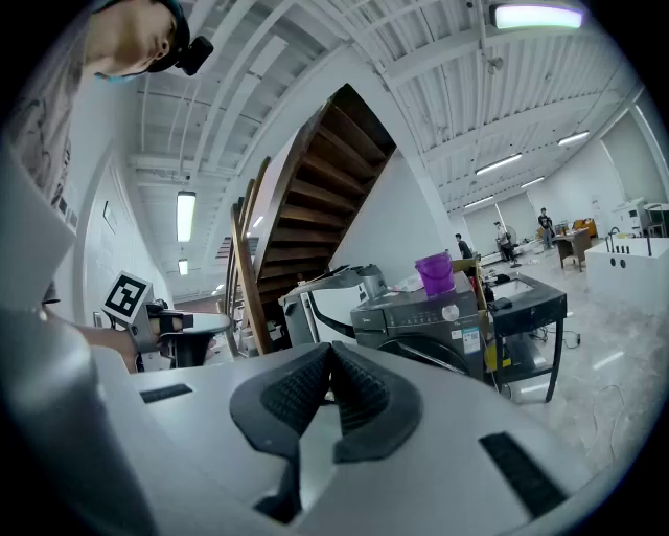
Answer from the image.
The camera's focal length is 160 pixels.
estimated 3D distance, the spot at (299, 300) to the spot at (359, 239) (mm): 1386
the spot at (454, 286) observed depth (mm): 608
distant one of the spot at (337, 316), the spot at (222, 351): spot at (222, 351)
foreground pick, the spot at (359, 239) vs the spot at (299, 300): spot at (299, 300)
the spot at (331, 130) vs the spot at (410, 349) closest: spot at (410, 349)
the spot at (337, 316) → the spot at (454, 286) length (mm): 746
